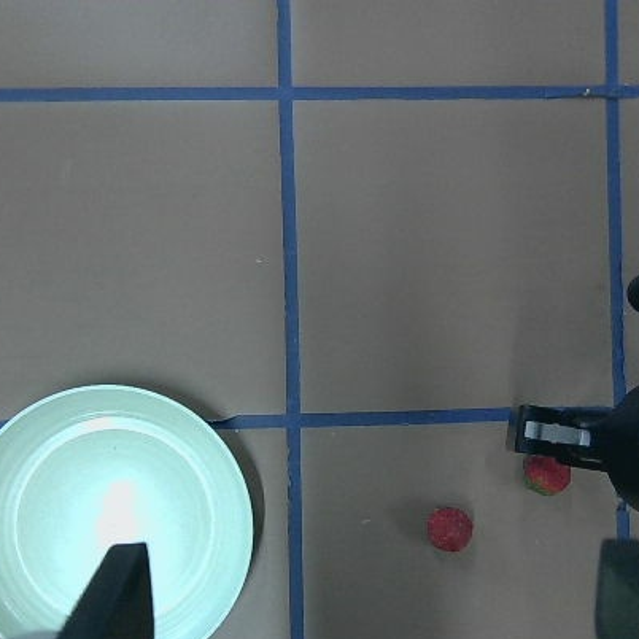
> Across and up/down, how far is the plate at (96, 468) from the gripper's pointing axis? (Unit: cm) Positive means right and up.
[-17.4, -9.5]
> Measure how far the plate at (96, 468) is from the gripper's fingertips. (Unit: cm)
39.3
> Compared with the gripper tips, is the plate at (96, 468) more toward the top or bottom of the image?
top
